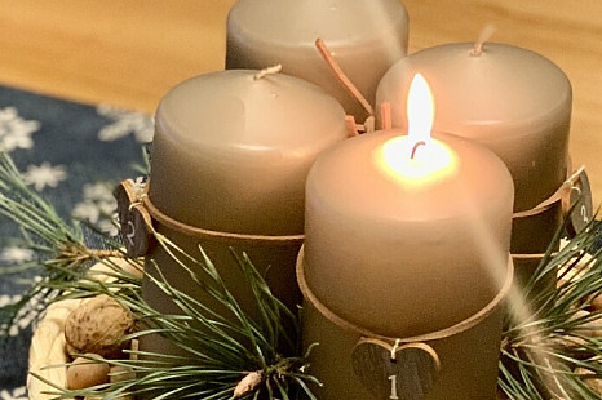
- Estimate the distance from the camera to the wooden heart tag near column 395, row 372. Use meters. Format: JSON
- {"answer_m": 0.69}
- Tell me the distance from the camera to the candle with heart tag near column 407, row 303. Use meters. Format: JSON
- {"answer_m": 0.68}
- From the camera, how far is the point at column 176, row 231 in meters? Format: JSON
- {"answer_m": 0.73}
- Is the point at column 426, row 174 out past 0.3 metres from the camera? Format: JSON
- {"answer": true}
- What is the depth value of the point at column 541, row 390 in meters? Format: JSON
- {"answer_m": 0.75}
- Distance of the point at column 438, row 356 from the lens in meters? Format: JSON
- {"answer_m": 0.69}
